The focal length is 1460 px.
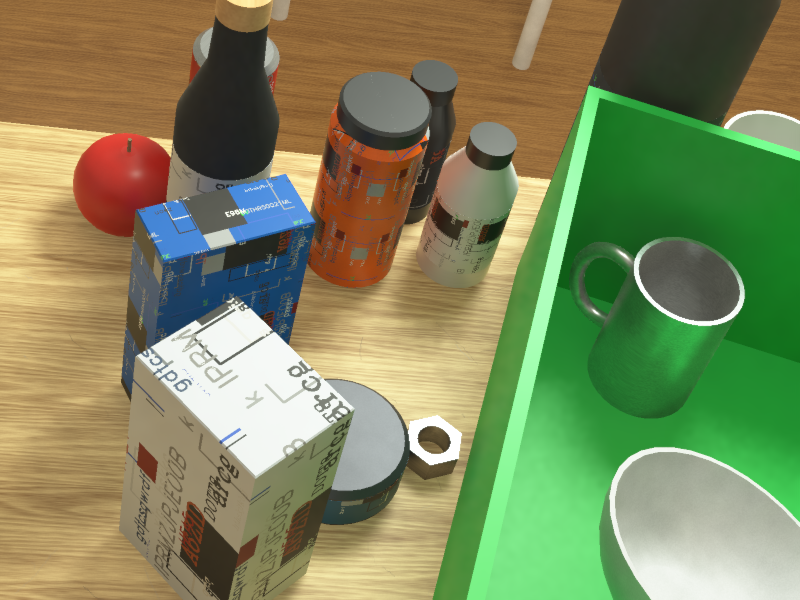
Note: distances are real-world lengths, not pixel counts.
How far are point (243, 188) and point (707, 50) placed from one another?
0.28 m

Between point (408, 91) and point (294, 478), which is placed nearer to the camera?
point (294, 478)

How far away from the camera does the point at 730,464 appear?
930 mm

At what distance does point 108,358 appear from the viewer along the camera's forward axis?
2.926ft

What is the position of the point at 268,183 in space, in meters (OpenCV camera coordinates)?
(-0.071, -0.063, 0.795)

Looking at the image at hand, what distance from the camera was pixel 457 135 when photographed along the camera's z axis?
6.999ft

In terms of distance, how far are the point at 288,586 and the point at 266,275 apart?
0.571 ft

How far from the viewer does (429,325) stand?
3.144ft

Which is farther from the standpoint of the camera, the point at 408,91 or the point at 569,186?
the point at 408,91

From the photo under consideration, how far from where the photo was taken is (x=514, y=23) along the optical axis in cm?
232.4

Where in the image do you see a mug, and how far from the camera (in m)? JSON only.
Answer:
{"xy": [648, 339], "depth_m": 0.888}

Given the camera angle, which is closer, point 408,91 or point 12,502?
point 12,502

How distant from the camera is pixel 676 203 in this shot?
0.92 m

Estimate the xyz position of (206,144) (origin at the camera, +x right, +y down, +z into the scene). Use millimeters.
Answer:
(-109, -88, 827)

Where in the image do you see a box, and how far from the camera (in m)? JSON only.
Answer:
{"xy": [229, 458], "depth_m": 0.676}

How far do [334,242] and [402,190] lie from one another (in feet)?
0.20

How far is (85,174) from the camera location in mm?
917

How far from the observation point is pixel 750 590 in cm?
77.8

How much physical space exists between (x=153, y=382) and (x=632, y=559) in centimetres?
26.6
